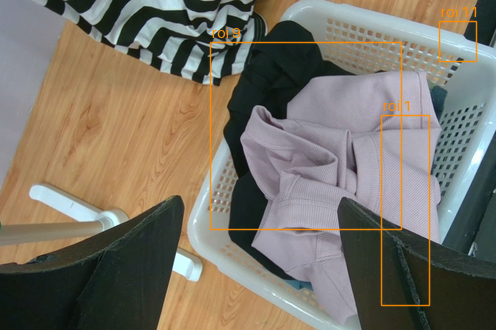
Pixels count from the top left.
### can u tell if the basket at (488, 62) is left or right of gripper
right

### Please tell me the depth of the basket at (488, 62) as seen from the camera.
30.9 cm

